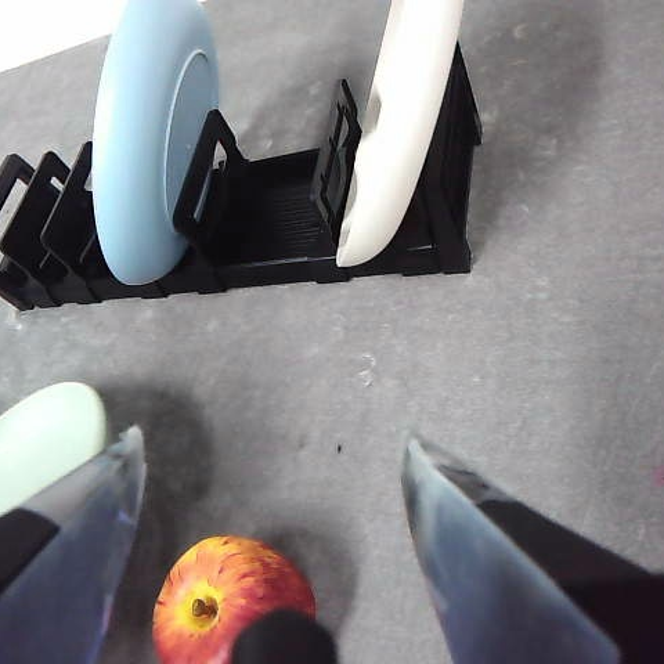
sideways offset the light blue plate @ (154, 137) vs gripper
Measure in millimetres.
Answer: Roughly 66mm to the left.
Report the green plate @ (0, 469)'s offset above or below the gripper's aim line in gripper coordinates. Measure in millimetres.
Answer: The up/down move of the end effector in its own frame that lines it up with the green plate @ (0, 469) is 172mm down.
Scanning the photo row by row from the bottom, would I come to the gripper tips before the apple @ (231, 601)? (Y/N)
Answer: N.
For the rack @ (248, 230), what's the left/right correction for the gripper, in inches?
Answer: 0.7in to the left, more or less.
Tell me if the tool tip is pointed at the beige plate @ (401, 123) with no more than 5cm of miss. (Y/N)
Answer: N.
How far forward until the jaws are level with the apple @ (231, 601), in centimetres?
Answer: Still 9.5cm.
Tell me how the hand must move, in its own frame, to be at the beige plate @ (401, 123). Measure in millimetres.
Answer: It's 55mm to the right, 58mm up and 163mm forward in the gripper's frame.
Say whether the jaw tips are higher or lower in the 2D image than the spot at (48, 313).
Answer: In the 2D image, the jaw tips appear lower than the spot at (48, 313).
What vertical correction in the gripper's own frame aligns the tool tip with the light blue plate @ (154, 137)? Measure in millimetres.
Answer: Go 47mm up.
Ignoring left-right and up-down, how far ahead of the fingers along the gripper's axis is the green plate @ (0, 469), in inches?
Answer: 9.9in ahead.
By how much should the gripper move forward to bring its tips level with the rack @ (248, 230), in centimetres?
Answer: Around 35.6cm forward.
